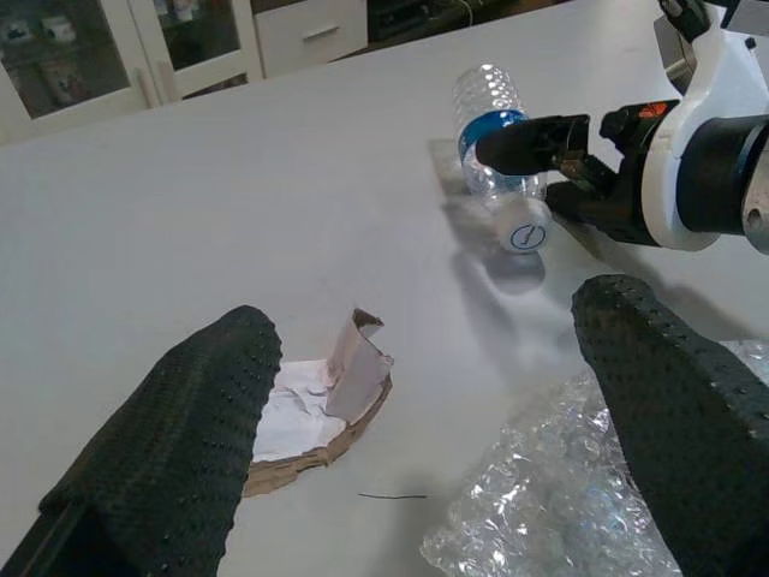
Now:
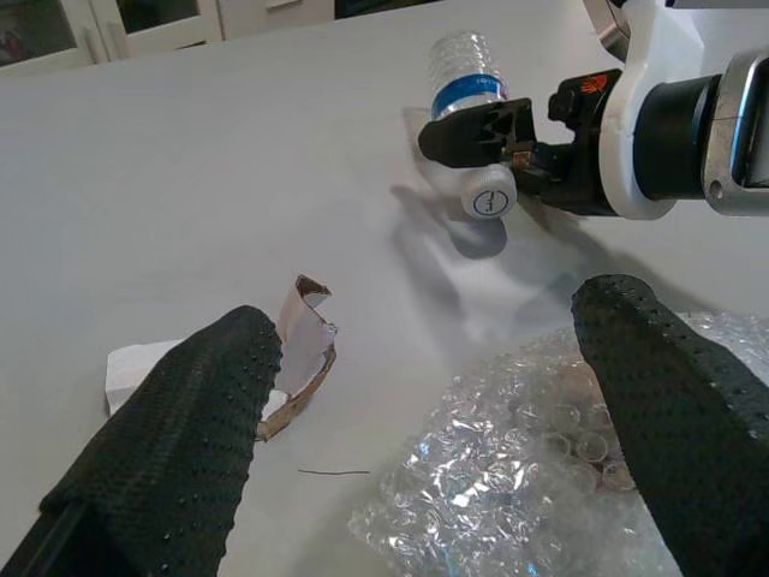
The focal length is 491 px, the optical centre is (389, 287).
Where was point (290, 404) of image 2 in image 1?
[348, 431]
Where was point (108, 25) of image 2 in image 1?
[158, 64]
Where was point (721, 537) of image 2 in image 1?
on the gripper
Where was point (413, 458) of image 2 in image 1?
[477, 489]
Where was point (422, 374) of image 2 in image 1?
[473, 403]
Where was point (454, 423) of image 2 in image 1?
[515, 456]
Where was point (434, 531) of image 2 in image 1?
[500, 558]
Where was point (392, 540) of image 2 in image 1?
[461, 565]
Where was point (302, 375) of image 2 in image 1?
[360, 404]
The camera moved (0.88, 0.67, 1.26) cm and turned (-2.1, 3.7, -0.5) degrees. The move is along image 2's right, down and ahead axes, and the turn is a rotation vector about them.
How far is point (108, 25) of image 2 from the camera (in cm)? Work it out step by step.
In image 1: (158, 64)
Lens distortion: small
Without the rotation = (158, 64) rotated by (2.1, -3.7, 0.5) degrees = (116, 32)
Parallax in x = 116 - 108 = 8 px, too small to triangulate
Depth ≈ 101.5 cm
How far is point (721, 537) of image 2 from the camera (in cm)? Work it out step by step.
In image 1: it moves with the camera, so can't triangulate
Depth ≈ 6.1 cm
